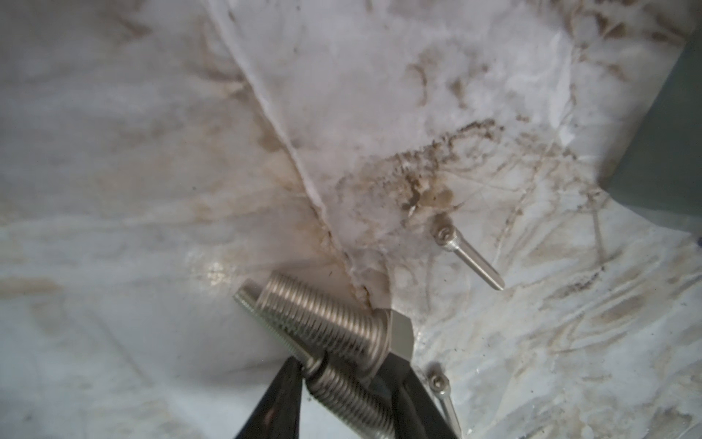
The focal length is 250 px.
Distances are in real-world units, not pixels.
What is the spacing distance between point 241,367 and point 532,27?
0.485 feet

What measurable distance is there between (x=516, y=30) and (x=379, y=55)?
0.045 meters

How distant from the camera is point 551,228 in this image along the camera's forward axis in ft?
0.324

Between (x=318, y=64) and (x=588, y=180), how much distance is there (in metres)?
0.108

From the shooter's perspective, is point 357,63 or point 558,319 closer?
point 357,63

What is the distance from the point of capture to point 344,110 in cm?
7.6

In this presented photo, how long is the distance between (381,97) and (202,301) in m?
0.087

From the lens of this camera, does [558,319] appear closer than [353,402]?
No

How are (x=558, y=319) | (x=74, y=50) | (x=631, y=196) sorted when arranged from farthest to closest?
1. (x=558, y=319)
2. (x=631, y=196)
3. (x=74, y=50)

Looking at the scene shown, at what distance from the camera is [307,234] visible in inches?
3.32

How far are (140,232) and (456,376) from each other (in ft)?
0.437

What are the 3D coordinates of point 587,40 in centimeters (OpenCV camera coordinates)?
(8.0, -5.9, 8.2)

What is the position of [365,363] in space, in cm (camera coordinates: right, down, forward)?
(0.6, 4.0, 8.0)

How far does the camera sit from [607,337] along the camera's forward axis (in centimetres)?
11.9

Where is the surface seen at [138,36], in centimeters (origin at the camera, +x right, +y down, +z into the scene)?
(-5.4, -4.8, 6.5)

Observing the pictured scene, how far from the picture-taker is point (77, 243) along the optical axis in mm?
75

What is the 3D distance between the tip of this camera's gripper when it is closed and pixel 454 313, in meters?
0.049

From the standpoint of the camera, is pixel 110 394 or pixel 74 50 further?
pixel 110 394

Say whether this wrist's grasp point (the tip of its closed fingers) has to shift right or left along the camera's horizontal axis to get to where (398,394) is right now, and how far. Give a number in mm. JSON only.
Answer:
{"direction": "right", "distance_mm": 17}

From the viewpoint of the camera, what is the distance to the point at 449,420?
115 mm

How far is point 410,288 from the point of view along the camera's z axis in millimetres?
96

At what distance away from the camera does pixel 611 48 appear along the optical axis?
0.276ft

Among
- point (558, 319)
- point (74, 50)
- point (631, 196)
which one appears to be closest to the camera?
point (74, 50)

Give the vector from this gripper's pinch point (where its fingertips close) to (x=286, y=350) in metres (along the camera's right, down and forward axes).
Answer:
(-0.022, -0.008, 0.001)

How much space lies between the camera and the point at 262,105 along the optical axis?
0.239 ft

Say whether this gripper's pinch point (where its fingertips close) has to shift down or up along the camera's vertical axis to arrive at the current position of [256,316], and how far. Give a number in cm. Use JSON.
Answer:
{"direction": "up", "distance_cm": 2.2}

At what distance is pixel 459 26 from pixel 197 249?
0.105m
